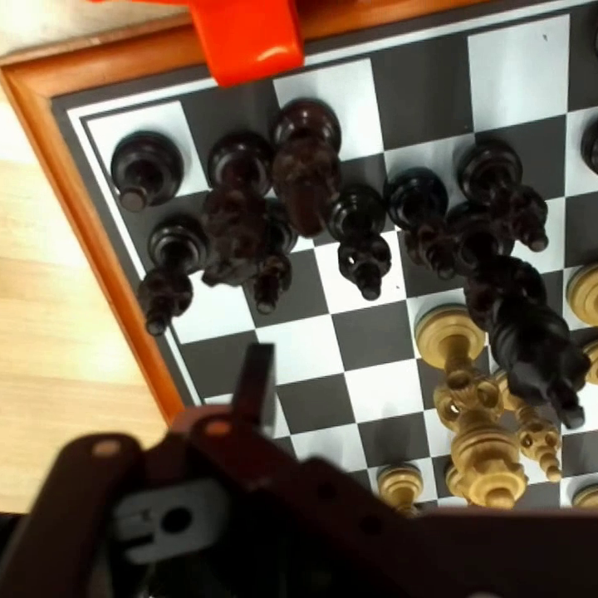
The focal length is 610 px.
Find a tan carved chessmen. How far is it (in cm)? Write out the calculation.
Location: (484, 447)
Opposite edges: (438, 416), (501, 401)
Span in pixels = sqrt((501 - 438)^2 + (416 - 401)^2) = 65 px
True span: about 2.8 cm
Distance = focal length * true span / span in pixels = 610 * 2.8 / 65 = 26.3 cm
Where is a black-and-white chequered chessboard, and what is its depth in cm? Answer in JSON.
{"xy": [484, 71], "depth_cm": 24.6}
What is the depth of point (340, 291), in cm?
30.2
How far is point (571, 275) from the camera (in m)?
0.30
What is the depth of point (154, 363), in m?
0.33
